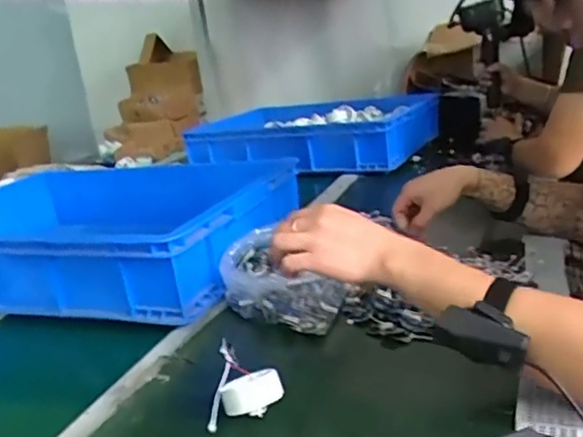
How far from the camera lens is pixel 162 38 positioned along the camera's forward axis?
2.366 metres

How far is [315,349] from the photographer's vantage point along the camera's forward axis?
2.266 ft

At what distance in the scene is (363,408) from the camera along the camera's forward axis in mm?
574

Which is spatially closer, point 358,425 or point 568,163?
point 358,425

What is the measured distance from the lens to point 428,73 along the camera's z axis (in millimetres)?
2223

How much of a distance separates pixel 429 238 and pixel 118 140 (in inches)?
55.40

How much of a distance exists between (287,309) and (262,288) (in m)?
0.048

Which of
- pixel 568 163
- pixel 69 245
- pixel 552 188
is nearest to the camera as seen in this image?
pixel 69 245

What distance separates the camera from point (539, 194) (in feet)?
2.918

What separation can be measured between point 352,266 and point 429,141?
1.008m

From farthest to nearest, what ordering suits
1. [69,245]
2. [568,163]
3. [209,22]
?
1. [209,22]
2. [568,163]
3. [69,245]

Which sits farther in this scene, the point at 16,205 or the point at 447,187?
the point at 16,205

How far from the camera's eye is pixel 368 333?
2.234 feet

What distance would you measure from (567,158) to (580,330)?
80.0 cm

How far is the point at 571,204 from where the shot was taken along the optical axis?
89.8 centimetres

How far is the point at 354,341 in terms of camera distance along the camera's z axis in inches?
26.83

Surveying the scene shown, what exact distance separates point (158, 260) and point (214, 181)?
446mm

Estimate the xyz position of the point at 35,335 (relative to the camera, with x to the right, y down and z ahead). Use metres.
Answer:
(-0.355, 0.162, 0.822)

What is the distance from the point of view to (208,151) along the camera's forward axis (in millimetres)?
1573

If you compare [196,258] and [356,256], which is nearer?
[356,256]

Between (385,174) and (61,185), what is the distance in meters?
0.706

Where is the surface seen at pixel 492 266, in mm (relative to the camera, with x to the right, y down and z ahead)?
(268, 65, 791)

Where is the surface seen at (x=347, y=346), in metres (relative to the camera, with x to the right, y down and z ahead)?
(0.064, 0.147, 0.681)
